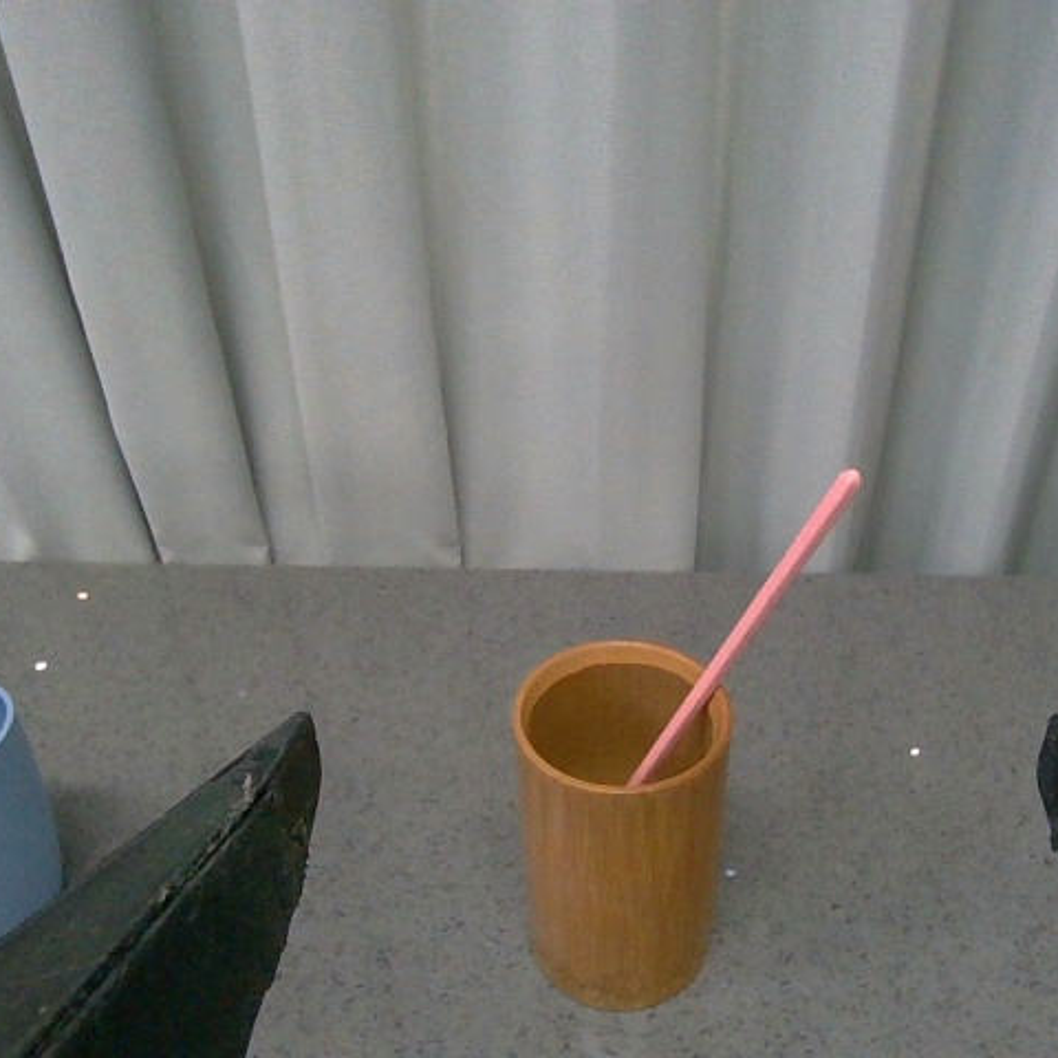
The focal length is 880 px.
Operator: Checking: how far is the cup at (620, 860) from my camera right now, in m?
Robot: About 0.308 m.
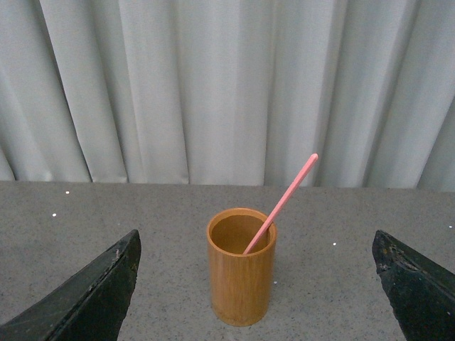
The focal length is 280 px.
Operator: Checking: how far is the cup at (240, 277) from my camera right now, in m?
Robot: About 0.311 m.
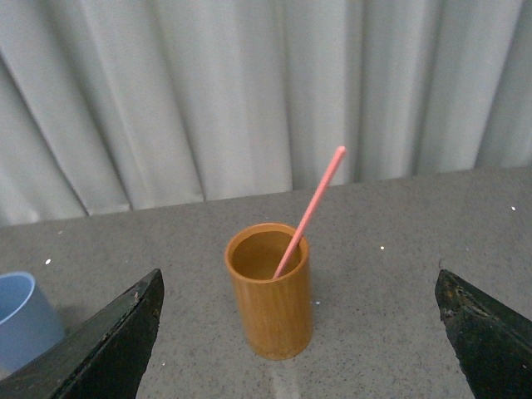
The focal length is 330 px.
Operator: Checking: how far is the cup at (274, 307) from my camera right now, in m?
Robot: About 0.306 m.
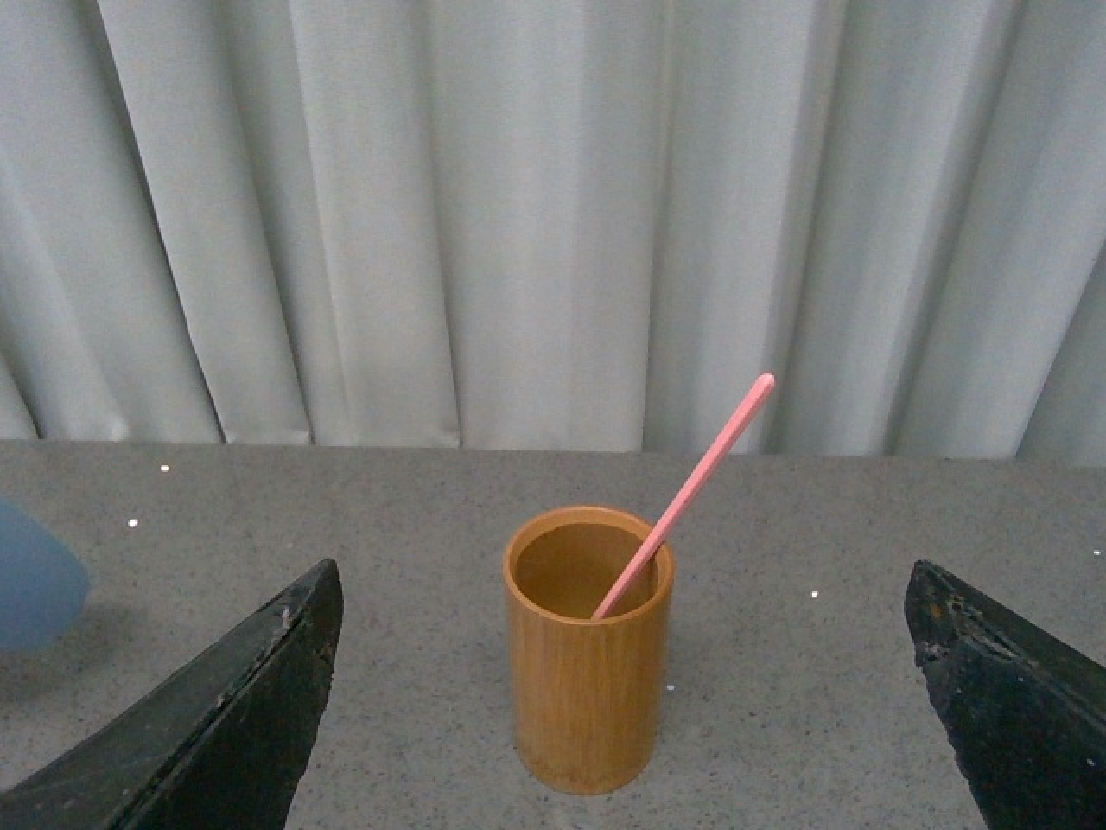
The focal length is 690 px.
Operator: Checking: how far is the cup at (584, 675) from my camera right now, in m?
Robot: About 0.311 m.
